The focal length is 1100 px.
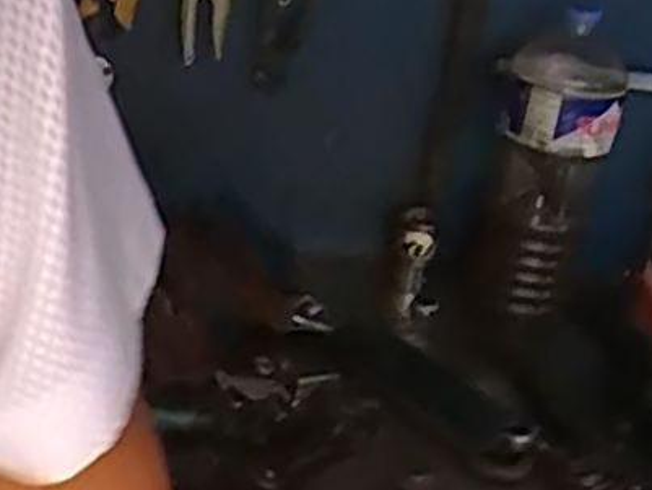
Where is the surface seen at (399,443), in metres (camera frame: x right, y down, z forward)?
(0.056, 0.154, 0.868)

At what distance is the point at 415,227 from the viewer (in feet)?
3.575

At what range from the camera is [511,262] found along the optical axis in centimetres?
107.5

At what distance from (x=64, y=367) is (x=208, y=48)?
0.707m

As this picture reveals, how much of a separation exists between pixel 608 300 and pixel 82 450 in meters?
0.850

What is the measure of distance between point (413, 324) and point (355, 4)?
0.358 m

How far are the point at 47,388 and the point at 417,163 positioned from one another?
0.851m

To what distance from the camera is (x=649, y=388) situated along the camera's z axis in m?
0.992

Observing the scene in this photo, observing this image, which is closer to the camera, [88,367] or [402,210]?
[88,367]

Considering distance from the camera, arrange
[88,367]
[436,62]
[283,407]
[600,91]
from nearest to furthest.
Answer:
[88,367]
[283,407]
[600,91]
[436,62]

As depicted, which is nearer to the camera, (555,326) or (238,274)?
(238,274)

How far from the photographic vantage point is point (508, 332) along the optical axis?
3.513 ft

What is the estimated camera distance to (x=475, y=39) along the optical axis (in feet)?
3.451

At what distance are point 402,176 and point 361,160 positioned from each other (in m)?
0.053

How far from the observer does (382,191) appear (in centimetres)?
114.1

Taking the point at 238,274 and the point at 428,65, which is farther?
the point at 428,65

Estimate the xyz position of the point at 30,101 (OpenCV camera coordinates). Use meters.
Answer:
(-0.076, -0.037, 0.276)

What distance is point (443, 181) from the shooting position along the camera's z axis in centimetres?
110.0

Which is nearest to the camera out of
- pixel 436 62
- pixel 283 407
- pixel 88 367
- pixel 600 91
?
pixel 88 367

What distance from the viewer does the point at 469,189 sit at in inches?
42.50

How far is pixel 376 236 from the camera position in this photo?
1.120 meters

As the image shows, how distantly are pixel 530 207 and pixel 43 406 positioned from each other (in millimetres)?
789

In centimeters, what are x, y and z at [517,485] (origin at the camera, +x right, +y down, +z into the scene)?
(14.4, 18.1, 85.2)
